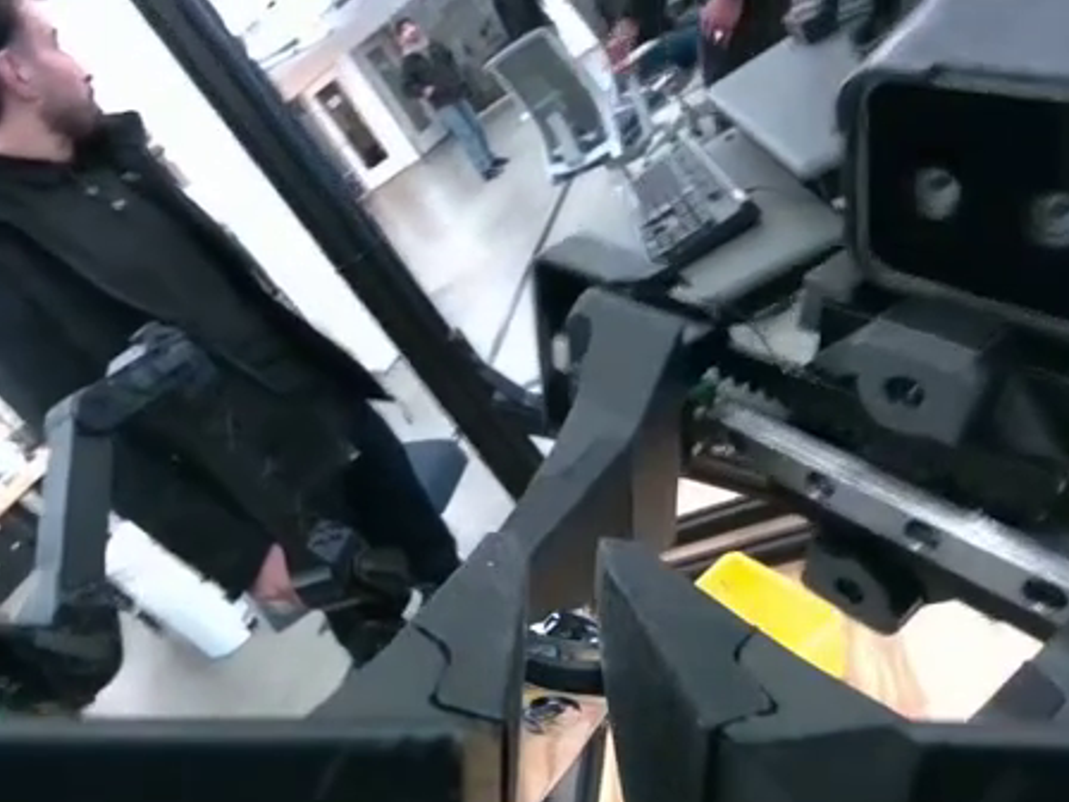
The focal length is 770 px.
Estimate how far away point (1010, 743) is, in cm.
3.5
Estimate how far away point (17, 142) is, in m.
0.977
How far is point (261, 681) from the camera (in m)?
2.667
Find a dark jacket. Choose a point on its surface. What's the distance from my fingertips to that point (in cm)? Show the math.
Where the fingertips would meet: at (562, 562), depth ≈ 10.9 cm
Dark jacket: at (430, 68), depth ≈ 476.7 cm
Ahead = object depth − fingertip depth = 476.7 − 10.9 = 465.8 cm
Right of the fingertips ≈ -36.6 cm
Down from the fingertips ≈ -226.9 cm
Distance = √(ahead² + right² + down²) = √(465.8² + (-36.6)² + (-226.9)²) = 519.4 cm
